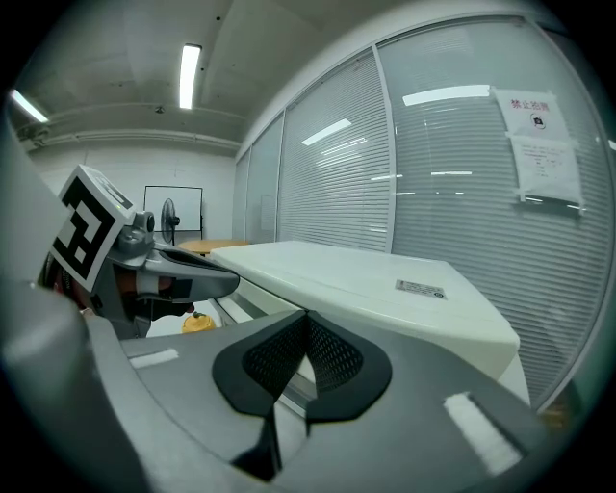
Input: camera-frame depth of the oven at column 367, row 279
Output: Its depth is about 14.8 cm.
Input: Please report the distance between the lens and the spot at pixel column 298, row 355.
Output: Maybe 9.2 cm.
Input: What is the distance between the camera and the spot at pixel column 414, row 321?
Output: Its depth is about 8.9 cm.
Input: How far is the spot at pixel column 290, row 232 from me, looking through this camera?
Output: About 123.3 cm.
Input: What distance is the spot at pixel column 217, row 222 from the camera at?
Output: Its depth is about 278.3 cm.
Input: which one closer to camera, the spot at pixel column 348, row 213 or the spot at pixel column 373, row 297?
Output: The spot at pixel column 373, row 297, I think.
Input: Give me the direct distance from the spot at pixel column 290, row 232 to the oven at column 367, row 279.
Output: Estimated: 111.5 cm.
